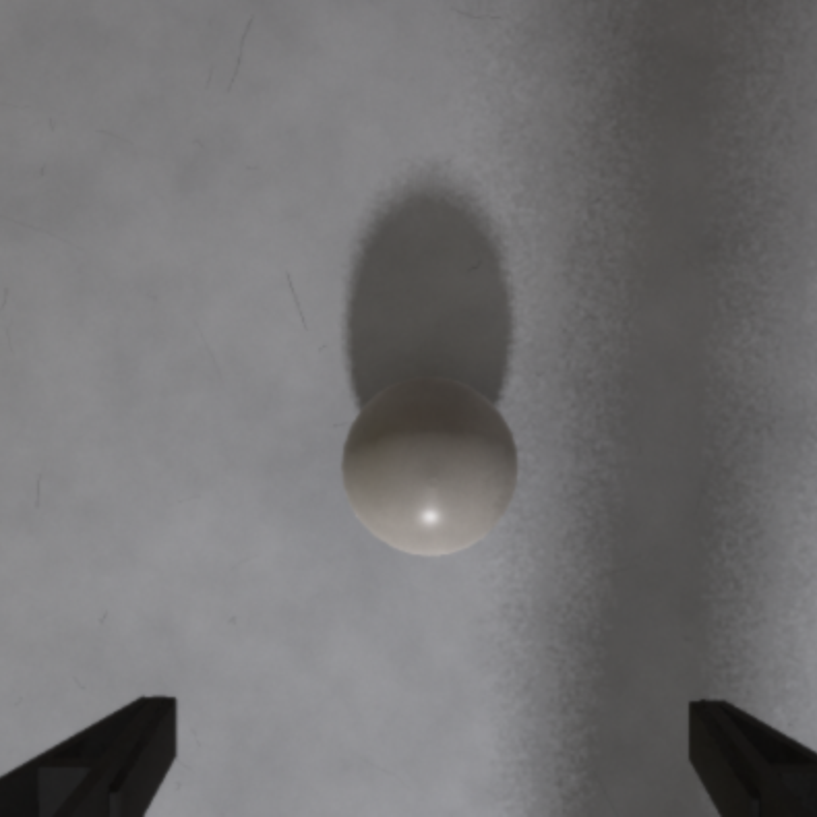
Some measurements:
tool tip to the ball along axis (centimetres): 16.8
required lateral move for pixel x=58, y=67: left
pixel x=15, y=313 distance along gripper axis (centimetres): 22.9
